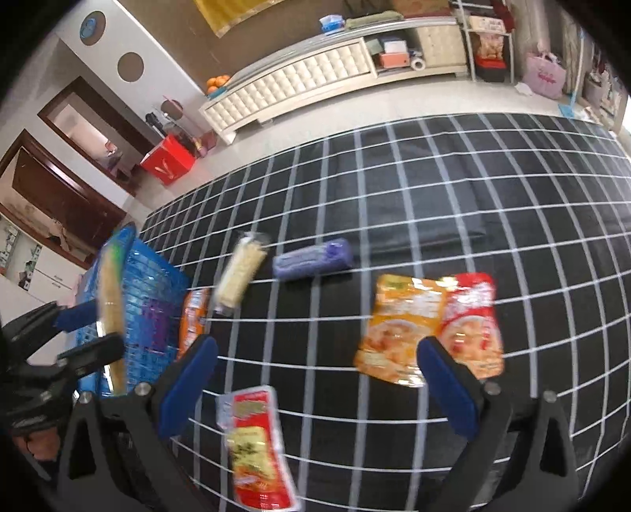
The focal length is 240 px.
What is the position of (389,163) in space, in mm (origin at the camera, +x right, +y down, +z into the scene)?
(92, -132, 276)

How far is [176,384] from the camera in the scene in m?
0.07

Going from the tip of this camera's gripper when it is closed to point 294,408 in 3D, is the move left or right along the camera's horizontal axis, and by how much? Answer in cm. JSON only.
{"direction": "left", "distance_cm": 2.2}

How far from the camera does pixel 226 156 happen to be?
1481 millimetres

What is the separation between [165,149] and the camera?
1.44m

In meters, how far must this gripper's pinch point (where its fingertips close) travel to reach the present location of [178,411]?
0.08

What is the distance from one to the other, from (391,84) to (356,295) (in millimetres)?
1497

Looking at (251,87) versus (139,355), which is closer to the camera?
(139,355)

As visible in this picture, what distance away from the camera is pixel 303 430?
18.7 centimetres

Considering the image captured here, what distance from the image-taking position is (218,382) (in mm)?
245

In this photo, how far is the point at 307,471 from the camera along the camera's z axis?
16.5 cm

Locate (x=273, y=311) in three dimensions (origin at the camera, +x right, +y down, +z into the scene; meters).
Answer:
(-0.046, 0.048, 0.255)

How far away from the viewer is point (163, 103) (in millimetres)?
1361

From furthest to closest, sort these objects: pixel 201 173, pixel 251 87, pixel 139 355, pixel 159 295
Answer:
pixel 201 173 > pixel 251 87 > pixel 159 295 > pixel 139 355

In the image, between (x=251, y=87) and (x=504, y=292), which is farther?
(x=251, y=87)

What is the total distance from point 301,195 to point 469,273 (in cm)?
22.7

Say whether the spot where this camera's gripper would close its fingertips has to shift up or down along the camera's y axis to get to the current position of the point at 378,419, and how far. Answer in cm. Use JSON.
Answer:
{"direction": "down", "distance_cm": 9.0}

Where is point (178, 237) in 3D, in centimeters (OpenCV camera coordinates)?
(-27.2, -5.8, 41.7)

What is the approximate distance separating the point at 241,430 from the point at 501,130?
1.633 feet

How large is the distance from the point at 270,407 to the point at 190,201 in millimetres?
444

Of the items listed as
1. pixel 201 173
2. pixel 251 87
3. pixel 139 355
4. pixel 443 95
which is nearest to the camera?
pixel 139 355

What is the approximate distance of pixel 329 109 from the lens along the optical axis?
120.5 cm

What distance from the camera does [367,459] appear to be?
0.15 m

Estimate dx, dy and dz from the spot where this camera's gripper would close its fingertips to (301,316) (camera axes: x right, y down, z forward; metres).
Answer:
(-0.016, 0.012, 0.110)

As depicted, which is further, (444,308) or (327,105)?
(327,105)

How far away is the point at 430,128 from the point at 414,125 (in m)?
0.03

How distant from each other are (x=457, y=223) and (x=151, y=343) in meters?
0.40
